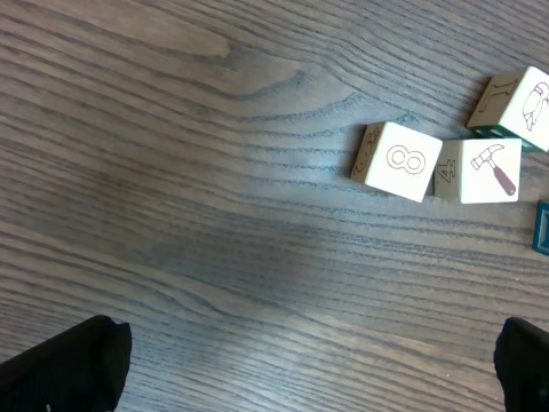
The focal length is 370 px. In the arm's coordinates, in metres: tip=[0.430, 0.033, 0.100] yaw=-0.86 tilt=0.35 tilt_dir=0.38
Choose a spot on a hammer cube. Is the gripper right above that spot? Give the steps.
Hammer cube: at (477, 167)
Where the gripper would land: (272, 245)
Error right in the picture ≈ 0.094 m
Error up in the picture ≈ 0.042 m
Picture right, in the arm's axes = (cos(yaw), sin(yaw)) = (cos(-0.86), sin(-0.86)) = (0.652, -0.758)
Picture up, in the arm's axes = (-sin(yaw), cos(yaw)) = (0.758, 0.652)
Move = error right × picture right + error up × picture up = 0.094 × (0.652, -0.758) + 0.042 × (0.758, 0.652) = (0.093, -0.044) m
Goal = tip + move = (0.430, 0.033) + (0.093, -0.044) = (0.523, -0.011) m
Length of the move = √(0.093² + (-0.044)²) = 0.103 m
Lined up (within 0.02 m)? 0.103 ≥ 0.02, so no
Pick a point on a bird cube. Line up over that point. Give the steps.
Bird cube: at (526, 102)
Where the gripper would land: (272, 245)
Error right in the picture ≈ 0.117 m
Error up in the picture ≈ 0.073 m
Picture right, in the arm's axes = (cos(yaw), sin(yaw)) = (cos(-0.86), sin(-0.86)) = (0.652, -0.758)
Picture up, in the arm's axes = (-sin(yaw), cos(yaw)) = (0.758, 0.652)
Move = error right × picture right + error up × picture up = 0.117 × (0.652, -0.758) + 0.073 × (0.758, 0.652) = (0.132, -0.041) m
Goal = tip + move = (0.430, 0.033) + (0.132, -0.041) = (0.562, -0.008) m
Length of the move = √(0.132² + (-0.041)²) = 0.138 m
Lined up before the move (within 0.02 m)? 0.138 ≥ 0.02, so no
